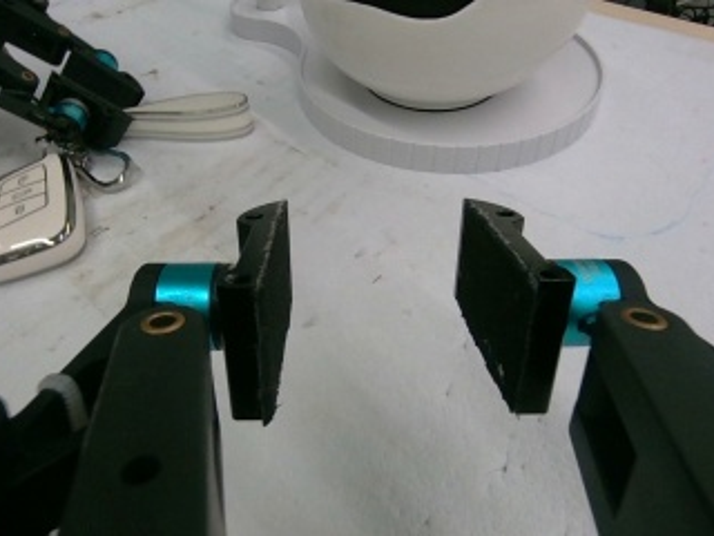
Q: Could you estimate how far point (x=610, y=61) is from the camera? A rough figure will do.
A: approximately 30 cm
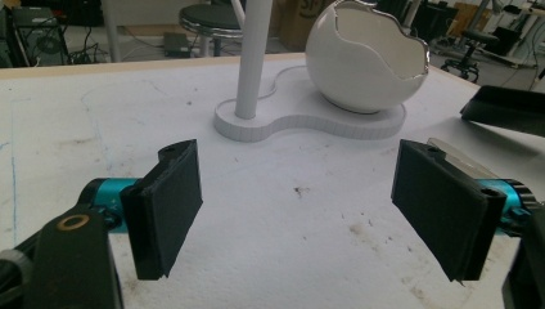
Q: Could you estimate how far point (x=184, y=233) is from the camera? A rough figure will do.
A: approximately 9 cm
